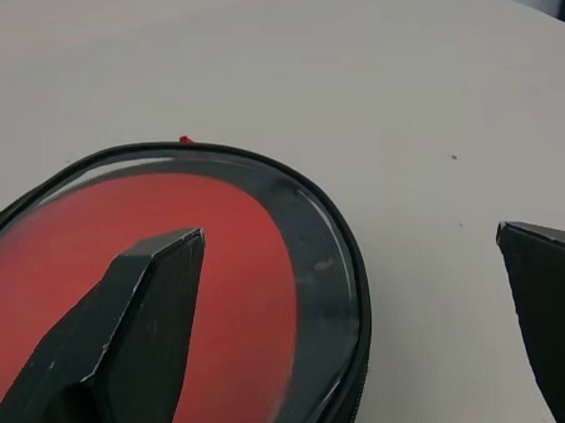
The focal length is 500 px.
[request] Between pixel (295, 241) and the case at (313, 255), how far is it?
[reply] 9 mm.
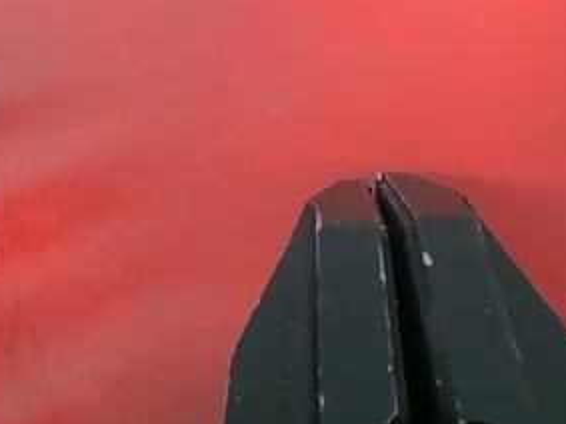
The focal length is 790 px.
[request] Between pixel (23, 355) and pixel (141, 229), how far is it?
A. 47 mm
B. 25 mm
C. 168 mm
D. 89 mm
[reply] B
